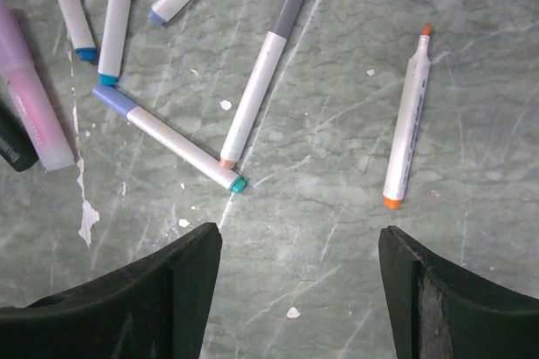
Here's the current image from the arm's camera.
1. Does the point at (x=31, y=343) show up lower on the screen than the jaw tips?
Yes.
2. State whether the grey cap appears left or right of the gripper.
Left.
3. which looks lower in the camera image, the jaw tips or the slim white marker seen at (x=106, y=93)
The jaw tips.
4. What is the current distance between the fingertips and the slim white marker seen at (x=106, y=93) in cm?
Around 19.4 cm.
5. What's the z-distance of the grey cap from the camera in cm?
Around 22.9 cm.
